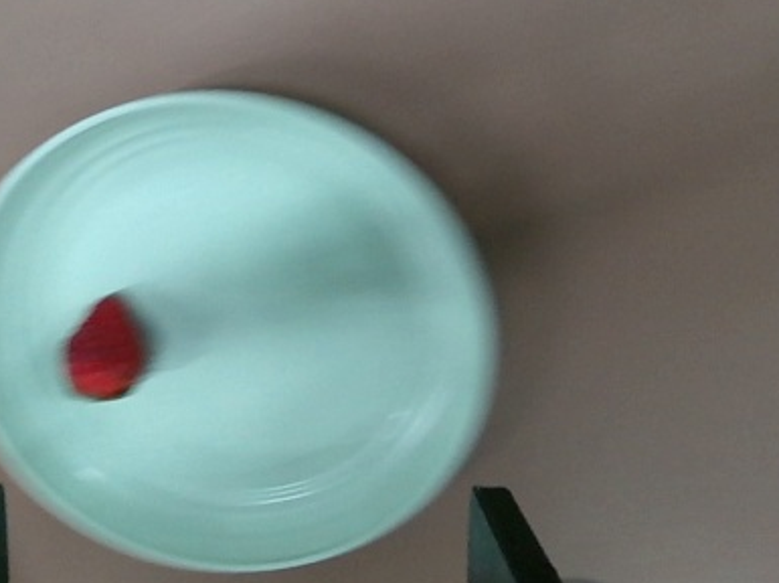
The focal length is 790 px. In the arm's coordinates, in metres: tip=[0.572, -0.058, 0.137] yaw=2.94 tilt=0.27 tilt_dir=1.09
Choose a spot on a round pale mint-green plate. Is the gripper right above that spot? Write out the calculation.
Round pale mint-green plate: pixel (304, 298)
Going straight down, the gripper lands at: (288, 248)
Error right in the picture ≈ 0.005 m
Error up in the picture ≈ -0.020 m
Picture right, in the arm's axes = (cos(yaw), sin(yaw)) = (cos(2.94), sin(2.94)) = (-0.980, 0.200)
Picture up, in the arm's axes = (-sin(yaw), cos(yaw)) = (-0.200, -0.980)
Move = error right * picture right + error up * picture up = 0.005 * (-0.980, 0.200) + (-0.020) * (-0.200, -0.980) = (-0.001, 0.021) m
Target = tip + move = (0.572, -0.058) + (-0.001, 0.021) = (0.571, -0.037) m
Length of the move = sqrt((-0.001)^2 + 0.021^2) = 0.021 m
Lined up (within 0.02 m)? 0.021 >= 0.02, so no
